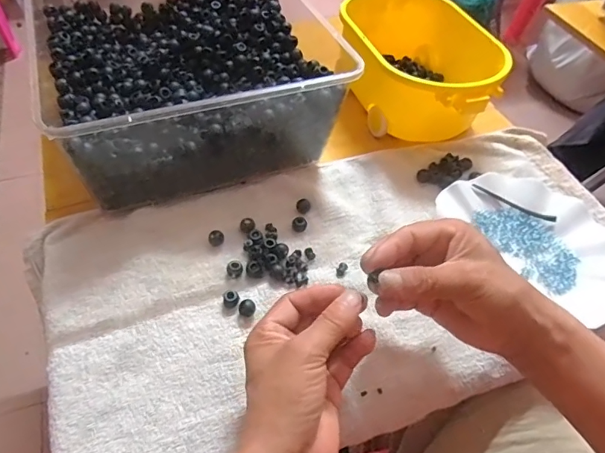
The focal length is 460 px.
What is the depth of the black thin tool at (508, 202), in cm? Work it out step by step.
Edge pixels: (472, 187), (556, 221)
True size across the line of sight ≈ 9.9 cm
Apparent size = √((556 − 472)² + (221 − 187)²) = 91 px
Depth = focal length × true size ÷ apparent size = 460 × 9.9 ÷ 91 = 50.0 cm
